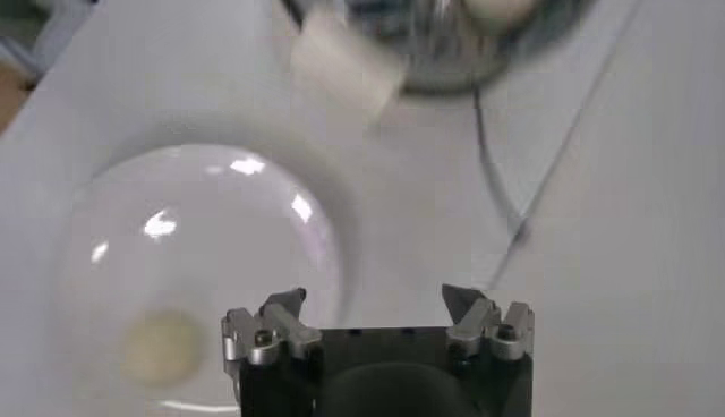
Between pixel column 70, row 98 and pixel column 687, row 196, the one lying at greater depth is pixel column 687, row 196.
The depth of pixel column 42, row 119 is 39.6 centimetres.
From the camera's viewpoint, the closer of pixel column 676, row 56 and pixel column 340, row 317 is pixel column 340, row 317.
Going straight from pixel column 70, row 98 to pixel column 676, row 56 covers 87.5 centimetres.
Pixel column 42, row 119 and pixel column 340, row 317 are 40.0 centimetres apart.
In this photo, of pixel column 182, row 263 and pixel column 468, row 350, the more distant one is pixel column 182, row 263.
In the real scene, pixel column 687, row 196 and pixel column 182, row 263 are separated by 77.6 centimetres, point to point.
